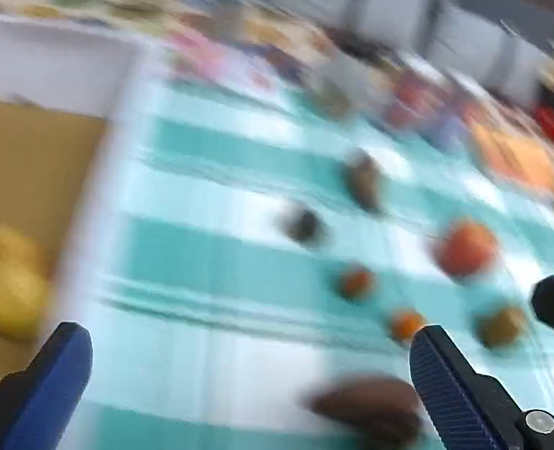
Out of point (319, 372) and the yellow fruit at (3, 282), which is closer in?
In the depth comparison of point (319, 372) and the yellow fruit at (3, 282), the closer one is the yellow fruit at (3, 282).
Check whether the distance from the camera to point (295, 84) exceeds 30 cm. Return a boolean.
true
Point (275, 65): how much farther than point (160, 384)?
With point (160, 384) set to zero depth, point (275, 65) sits at 67.1 cm.
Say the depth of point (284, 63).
Along the camera's viewing axis, point (284, 63) is 96.7 cm out.
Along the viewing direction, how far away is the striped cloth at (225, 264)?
By my estimate, the striped cloth at (225, 264) is 37.0 cm from the camera.
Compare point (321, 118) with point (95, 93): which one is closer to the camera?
Between point (321, 118) and point (95, 93), the lens is nearest to point (95, 93).
